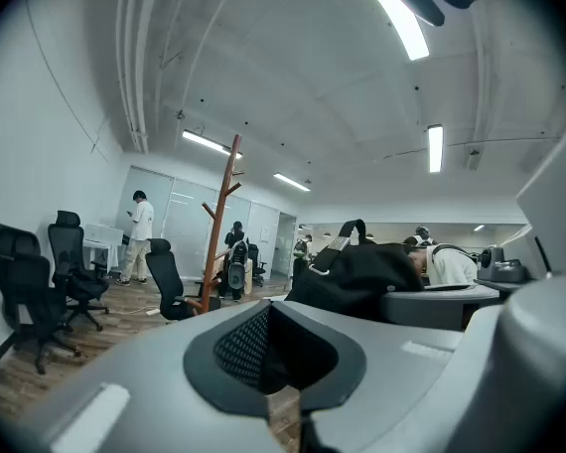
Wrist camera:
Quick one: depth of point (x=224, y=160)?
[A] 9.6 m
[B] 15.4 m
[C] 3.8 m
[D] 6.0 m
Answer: [C] 3.8 m
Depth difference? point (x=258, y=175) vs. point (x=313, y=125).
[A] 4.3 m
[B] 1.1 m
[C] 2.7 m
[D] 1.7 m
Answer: [D] 1.7 m
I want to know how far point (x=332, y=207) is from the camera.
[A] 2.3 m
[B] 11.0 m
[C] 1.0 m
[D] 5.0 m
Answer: [D] 5.0 m
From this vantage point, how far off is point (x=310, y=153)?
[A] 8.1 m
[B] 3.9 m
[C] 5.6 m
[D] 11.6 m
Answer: [B] 3.9 m
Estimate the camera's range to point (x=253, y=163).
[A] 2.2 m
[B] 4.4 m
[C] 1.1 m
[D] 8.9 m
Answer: [B] 4.4 m
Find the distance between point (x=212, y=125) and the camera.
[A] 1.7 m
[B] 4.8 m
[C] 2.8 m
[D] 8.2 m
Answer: [C] 2.8 m
